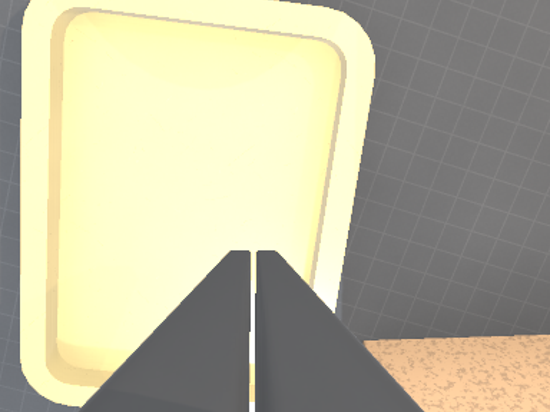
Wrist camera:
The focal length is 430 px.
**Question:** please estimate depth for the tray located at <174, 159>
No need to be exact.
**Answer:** 0.13 m

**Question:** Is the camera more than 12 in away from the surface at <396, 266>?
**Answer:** No

